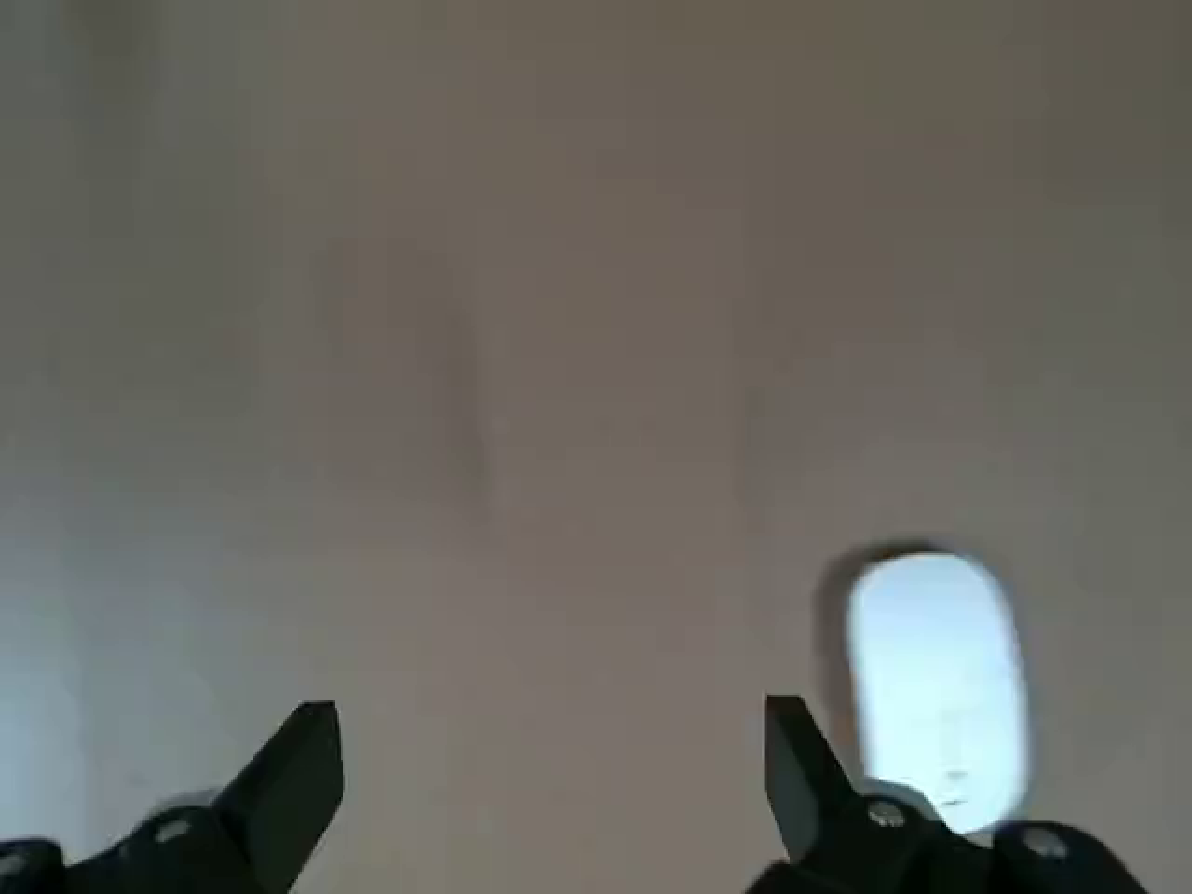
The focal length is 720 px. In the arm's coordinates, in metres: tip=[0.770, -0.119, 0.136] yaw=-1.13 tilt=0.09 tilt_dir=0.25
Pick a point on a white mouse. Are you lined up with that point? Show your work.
White mouse: at (934, 643)
Going straight down, the gripper lands at: (572, 582)
Offset right in the picture ≈ 0.135 m
Offset up in the picture ≈ -0.022 m
Picture right, in the arm's axes = (cos(yaw), sin(yaw)) = (cos(-1.13), sin(-1.13)) = (0.427, -0.904)
Picture up, in the arm's axes = (-sin(yaw), cos(yaw)) = (0.904, 0.427)
Move = offset right · picture right + offset up · picture up = 0.135 · (0.427, -0.904) + (-0.022) · (0.904, 0.427) = (0.038, -0.131) m
New position = tip + move = (0.770, -0.119) + (0.038, -0.131) = (0.808, -0.250) m
Distance to move = √(0.038² + (-0.131)²) = 0.136 m
Lined up (within 0.02 m)? 0.136 ≥ 0.02, so no
